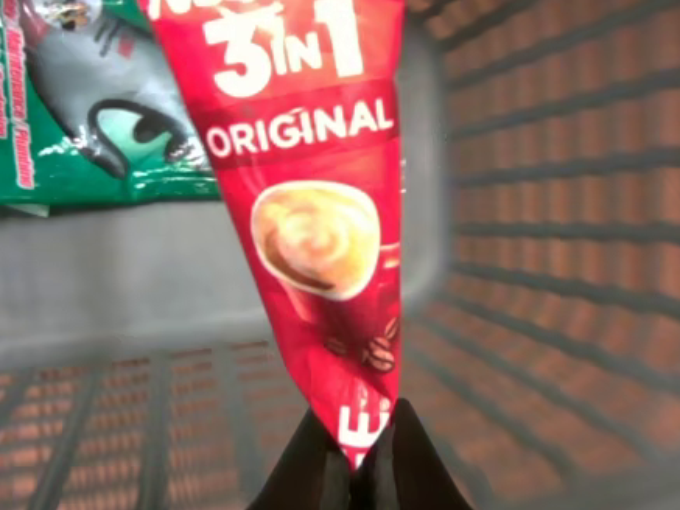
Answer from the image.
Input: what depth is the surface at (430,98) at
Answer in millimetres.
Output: Roughly 371 mm
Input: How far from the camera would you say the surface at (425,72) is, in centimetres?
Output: Roughly 36.8 cm
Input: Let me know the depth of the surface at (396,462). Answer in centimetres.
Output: Roughly 7.0 cm
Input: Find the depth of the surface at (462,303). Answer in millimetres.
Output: Roughly 339 mm
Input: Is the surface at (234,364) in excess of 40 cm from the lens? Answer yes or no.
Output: No
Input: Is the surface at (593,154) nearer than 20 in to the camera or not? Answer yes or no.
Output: Yes
